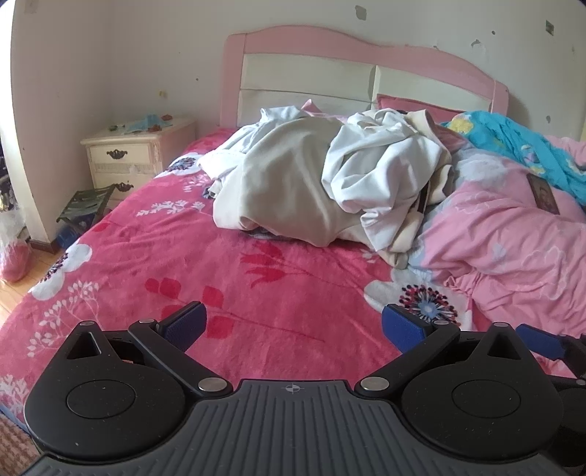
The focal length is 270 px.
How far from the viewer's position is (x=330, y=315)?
1.409ft

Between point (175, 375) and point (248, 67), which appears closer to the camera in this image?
point (175, 375)

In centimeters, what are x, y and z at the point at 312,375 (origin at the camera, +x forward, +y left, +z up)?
(34.1, -2.4, -18.1)

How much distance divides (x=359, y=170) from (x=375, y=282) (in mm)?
214

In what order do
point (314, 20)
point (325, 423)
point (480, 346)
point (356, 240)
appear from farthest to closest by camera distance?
point (314, 20) > point (356, 240) > point (480, 346) > point (325, 423)

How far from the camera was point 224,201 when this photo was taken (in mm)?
542

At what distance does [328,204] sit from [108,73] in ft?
5.450

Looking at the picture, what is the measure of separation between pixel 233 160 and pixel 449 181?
45.4 centimetres

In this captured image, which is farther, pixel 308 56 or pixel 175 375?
pixel 308 56

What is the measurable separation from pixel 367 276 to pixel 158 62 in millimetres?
1545

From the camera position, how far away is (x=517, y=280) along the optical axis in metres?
0.341

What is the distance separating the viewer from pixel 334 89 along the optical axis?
110.9 cm

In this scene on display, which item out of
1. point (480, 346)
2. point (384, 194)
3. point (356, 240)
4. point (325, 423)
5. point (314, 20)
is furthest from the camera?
point (314, 20)

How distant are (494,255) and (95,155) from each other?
63.22 inches

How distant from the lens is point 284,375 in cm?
33.8

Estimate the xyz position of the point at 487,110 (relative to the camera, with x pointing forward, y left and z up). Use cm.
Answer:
(98.8, -95.4, 64.8)

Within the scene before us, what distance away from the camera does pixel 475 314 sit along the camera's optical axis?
0.430 metres

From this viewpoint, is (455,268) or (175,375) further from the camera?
(455,268)

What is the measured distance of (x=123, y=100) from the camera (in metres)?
1.285

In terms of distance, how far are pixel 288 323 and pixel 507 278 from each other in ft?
1.263

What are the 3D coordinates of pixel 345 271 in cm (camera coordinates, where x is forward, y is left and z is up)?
(52.0, -9.8, -5.8)

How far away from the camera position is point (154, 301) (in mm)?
416

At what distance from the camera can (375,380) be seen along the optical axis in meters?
0.062
